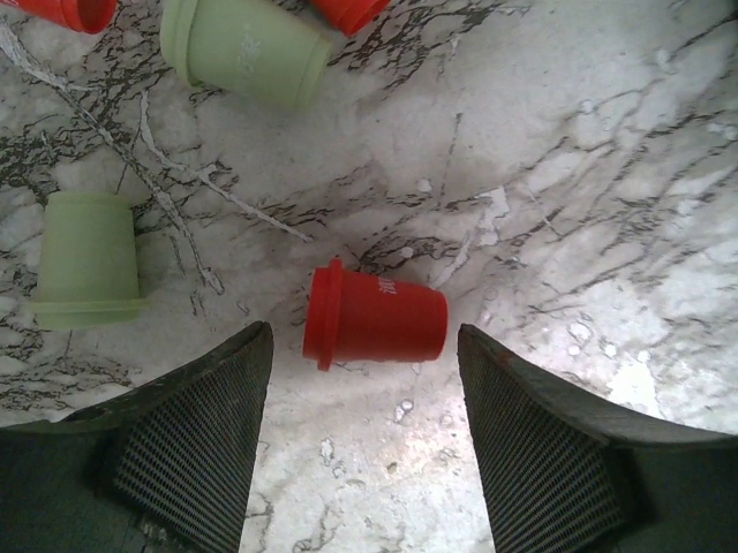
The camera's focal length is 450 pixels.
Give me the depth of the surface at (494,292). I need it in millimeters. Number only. 162
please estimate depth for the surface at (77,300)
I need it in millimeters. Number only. 138
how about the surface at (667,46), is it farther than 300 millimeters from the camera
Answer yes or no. No
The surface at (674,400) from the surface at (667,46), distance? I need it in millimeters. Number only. 123
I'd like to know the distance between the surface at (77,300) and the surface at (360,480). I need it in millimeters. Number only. 121
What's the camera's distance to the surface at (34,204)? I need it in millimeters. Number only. 168
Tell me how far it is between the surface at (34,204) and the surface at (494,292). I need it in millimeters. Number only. 174
